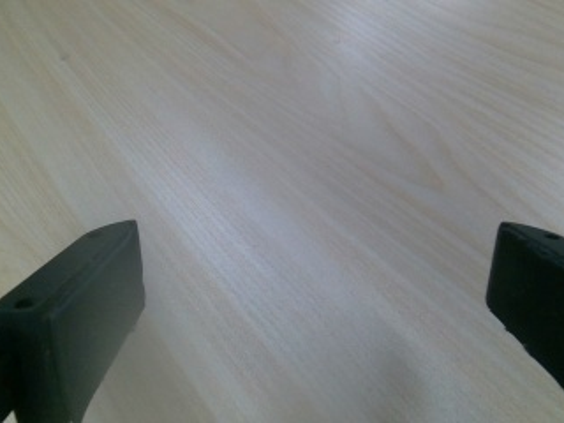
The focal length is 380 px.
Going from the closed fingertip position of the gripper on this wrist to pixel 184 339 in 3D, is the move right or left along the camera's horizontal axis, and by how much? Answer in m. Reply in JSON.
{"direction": "left", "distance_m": 0.044}

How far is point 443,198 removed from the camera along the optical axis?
17.0 cm

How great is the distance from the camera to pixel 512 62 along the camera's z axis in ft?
0.70

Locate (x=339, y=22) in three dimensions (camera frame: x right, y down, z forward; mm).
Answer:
(35, -117, 236)

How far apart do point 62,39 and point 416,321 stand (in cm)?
25.0

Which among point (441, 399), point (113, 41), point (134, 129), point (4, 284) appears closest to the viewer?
point (441, 399)

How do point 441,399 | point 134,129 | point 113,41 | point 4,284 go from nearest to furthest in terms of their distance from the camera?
point 441,399
point 4,284
point 134,129
point 113,41

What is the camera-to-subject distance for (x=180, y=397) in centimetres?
13.1

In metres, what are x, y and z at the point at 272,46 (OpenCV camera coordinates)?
(-0.006, -0.097, 0.224)

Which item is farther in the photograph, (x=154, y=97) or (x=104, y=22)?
(x=104, y=22)

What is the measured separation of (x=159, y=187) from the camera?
174mm

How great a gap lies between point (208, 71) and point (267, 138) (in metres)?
0.06

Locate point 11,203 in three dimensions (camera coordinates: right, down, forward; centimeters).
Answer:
(-12.2, -0.4, 17.1)

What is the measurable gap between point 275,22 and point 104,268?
20.9 centimetres

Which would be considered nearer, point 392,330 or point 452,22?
point 392,330

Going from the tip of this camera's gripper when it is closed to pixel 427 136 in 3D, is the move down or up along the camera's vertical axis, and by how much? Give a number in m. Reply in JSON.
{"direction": "up", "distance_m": 0.043}

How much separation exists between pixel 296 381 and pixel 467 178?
4.60 inches

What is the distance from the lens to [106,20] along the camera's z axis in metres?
0.24

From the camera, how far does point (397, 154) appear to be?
183 millimetres

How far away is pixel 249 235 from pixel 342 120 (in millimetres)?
78

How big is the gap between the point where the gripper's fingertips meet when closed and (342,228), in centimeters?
5.4

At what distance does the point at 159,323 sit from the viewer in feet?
0.47

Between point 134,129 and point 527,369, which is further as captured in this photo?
point 134,129

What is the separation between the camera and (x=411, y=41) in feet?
0.74

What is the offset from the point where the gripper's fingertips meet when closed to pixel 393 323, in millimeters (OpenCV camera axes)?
(33, 35, 30)

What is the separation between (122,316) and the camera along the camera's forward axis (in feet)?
0.27

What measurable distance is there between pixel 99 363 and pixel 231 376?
0.227 feet
